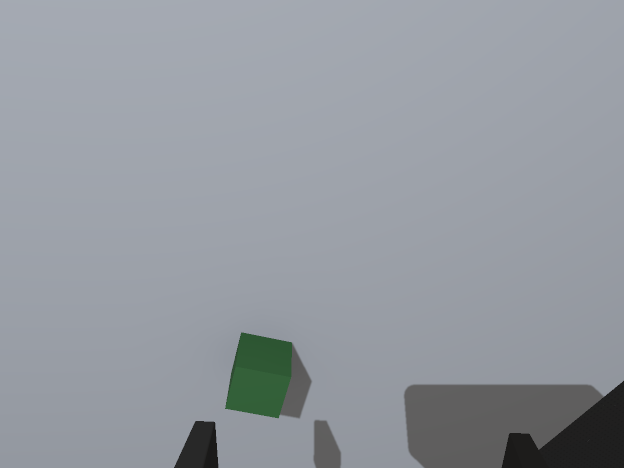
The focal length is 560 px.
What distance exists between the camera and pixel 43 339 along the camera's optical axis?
217mm

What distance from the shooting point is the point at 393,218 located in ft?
0.644

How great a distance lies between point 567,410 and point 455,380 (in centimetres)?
5.2

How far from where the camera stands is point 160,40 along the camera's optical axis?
16.9 centimetres

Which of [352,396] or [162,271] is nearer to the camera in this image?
[162,271]

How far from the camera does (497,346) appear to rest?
22.2 cm

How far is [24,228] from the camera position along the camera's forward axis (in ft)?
0.642

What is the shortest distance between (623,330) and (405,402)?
89 mm

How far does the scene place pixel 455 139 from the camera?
184mm

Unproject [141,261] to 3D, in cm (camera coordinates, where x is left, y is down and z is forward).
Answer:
(6.1, 1.0, 20.2)

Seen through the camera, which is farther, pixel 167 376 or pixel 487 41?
pixel 167 376

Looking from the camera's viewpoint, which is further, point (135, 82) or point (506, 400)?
point (506, 400)

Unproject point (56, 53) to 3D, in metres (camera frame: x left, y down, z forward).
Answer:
(0.077, -0.055, 0.170)

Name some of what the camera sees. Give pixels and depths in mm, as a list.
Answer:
- block (260, 375): 200 mm

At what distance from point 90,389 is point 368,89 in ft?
0.529

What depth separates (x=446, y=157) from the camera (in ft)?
0.612

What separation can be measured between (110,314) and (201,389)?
0.158 feet

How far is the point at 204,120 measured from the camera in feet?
0.590
